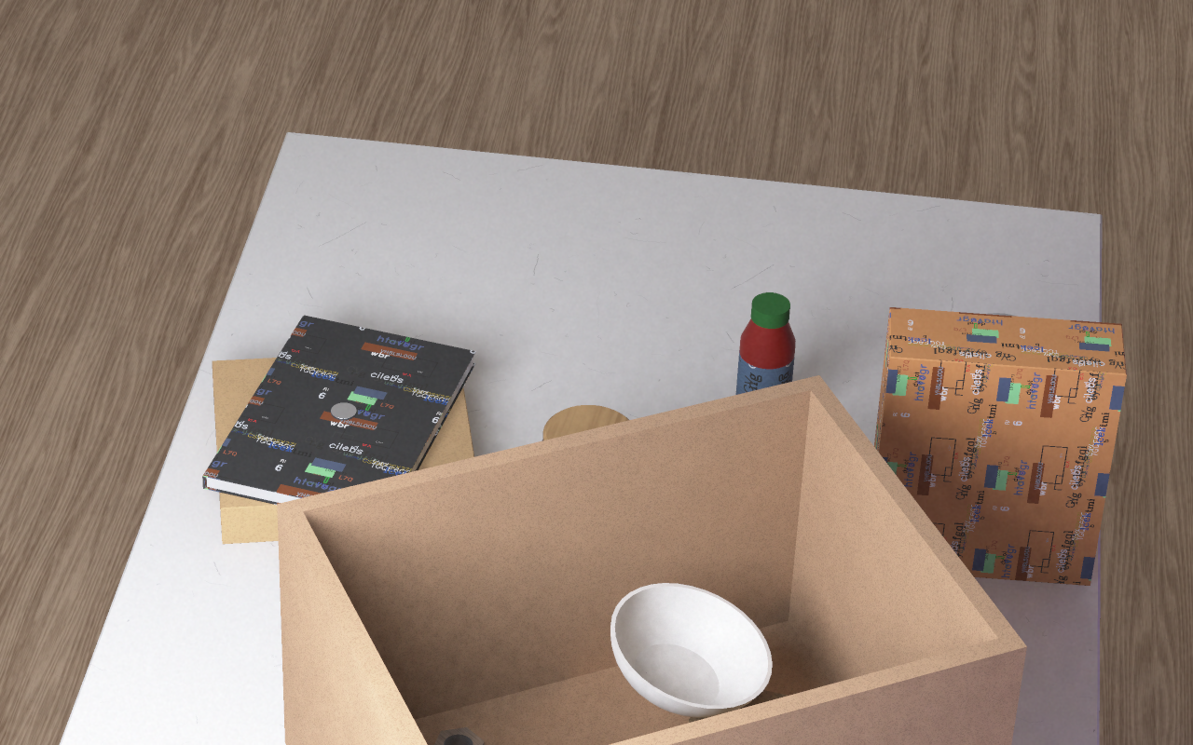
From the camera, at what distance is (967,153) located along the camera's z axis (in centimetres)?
401.8

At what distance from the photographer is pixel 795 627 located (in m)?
2.366

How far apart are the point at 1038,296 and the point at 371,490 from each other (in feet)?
2.591

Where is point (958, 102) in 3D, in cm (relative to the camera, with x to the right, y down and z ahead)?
(46.3, -34.5, 410.9)

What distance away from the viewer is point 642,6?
4.269 meters

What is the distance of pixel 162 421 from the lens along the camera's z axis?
3.540 m

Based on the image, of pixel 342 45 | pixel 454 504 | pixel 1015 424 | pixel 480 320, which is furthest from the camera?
pixel 342 45

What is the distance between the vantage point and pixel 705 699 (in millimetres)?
2209

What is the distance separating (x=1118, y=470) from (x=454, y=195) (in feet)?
3.419

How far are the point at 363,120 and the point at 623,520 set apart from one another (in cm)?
185.7

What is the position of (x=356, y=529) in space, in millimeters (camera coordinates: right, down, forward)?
(-161, 105, 2150)

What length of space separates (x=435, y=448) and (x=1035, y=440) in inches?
18.15

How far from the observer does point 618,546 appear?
225.9cm

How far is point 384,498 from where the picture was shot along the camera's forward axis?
7.032 ft

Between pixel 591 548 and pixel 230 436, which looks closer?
pixel 591 548

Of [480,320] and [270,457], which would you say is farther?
[480,320]

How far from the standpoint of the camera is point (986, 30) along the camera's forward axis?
4251 mm
